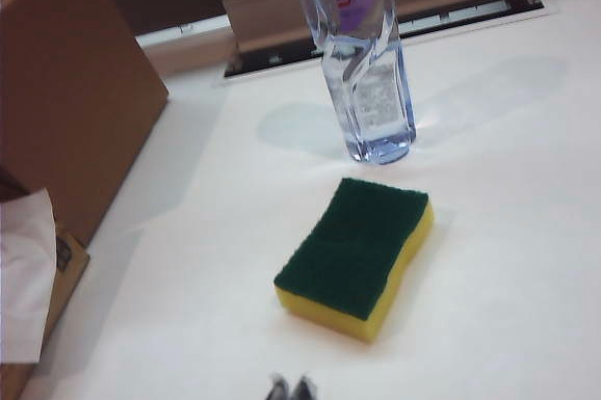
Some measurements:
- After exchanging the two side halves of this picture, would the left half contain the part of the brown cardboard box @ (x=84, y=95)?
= no
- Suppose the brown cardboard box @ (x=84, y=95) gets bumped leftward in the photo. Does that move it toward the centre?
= no
